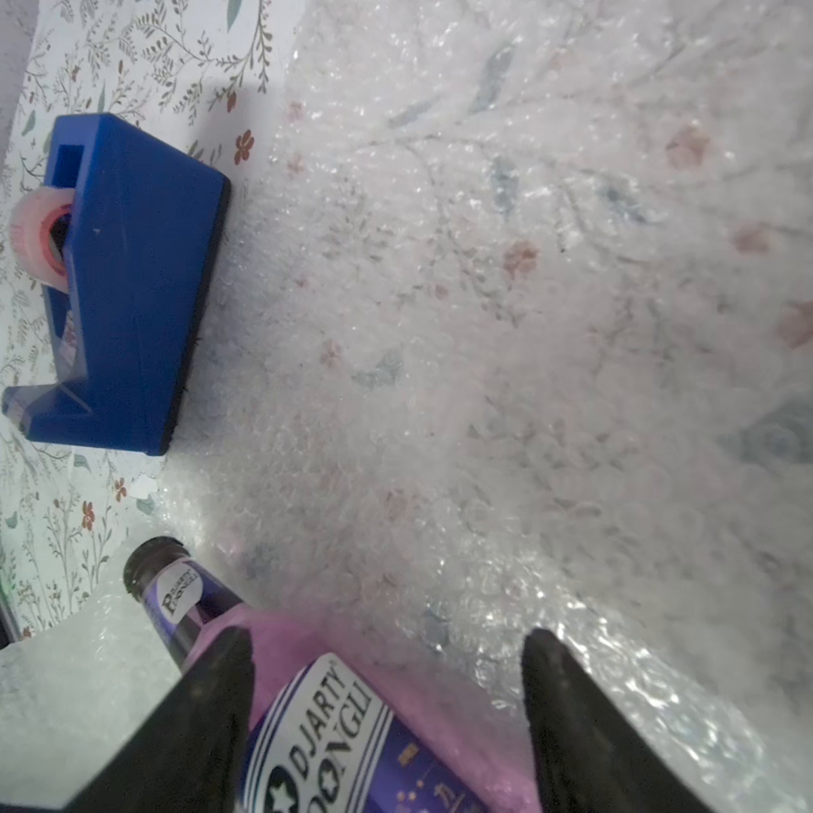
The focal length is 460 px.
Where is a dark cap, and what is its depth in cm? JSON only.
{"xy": [154, 555], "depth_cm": 19.8}
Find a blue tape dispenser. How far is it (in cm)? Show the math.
Position in the image: (128, 282)
Endpoints: (63, 445), (140, 129)
Apparent size = sqrt((140 - 63)^2 + (445 - 129)^2) = 325 px
True size: about 14.5 cm
Depth = focal length * true size / apparent size = 460 * 14.5 / 325 = 20.5 cm
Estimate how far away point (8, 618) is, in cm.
37.7
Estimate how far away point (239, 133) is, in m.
0.251
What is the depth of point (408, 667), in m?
0.169
